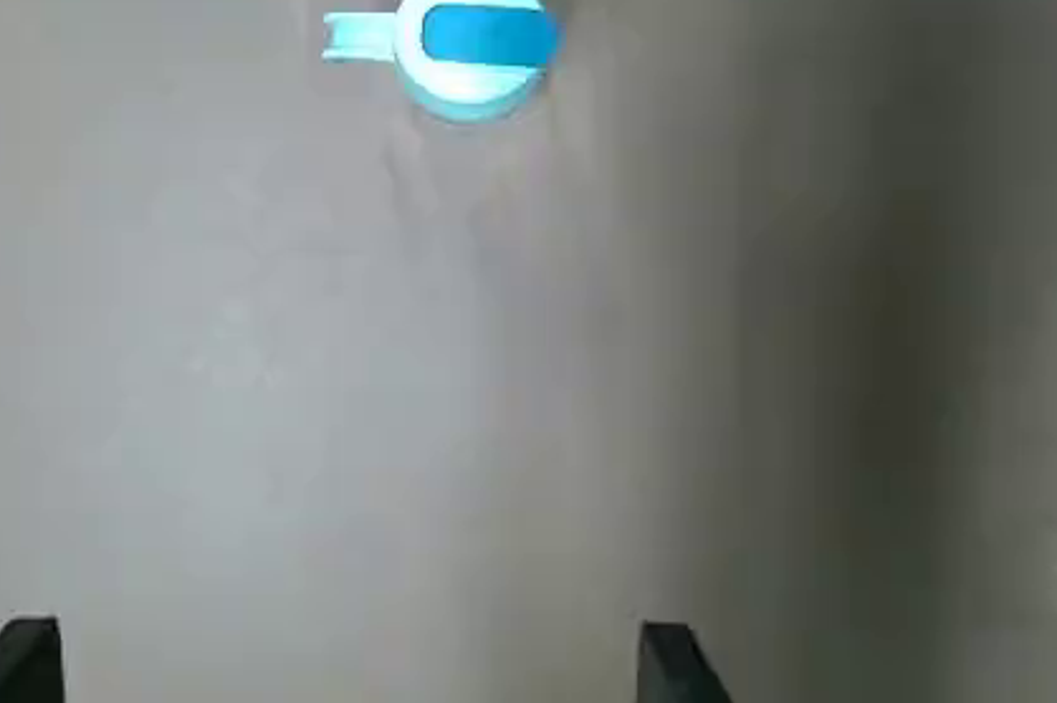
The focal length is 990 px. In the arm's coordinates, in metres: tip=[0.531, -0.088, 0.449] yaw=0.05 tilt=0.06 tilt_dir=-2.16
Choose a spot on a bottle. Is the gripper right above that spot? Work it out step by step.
Bottle: pixel (471, 41)
Spot straight below the gripper: (433, 275)
Offset right in the image ≈ 0.021 m
Offset up in the image ≈ 0.118 m
Image right, in the arm's axes = (cos(yaw), sin(yaw)) = (cos(0.05), sin(0.05)) = (0.999, 0.050)
Image up, in the arm's axes = (-sin(yaw), cos(yaw)) = (-0.050, 0.999)
Move = offset right × image right + offset up × image up = 0.021 × (0.999, 0.050) + 0.118 × (-0.050, 0.999) = (0.015, 0.119) m
New position = tip + move = (0.531, -0.088) + (0.015, 0.119) = (0.546, 0.031) m
Length of the move = √(0.015² + 0.119²) = 0.120 m
Lined up (within 0.02 m)? 0.120 ≥ 0.02, so no
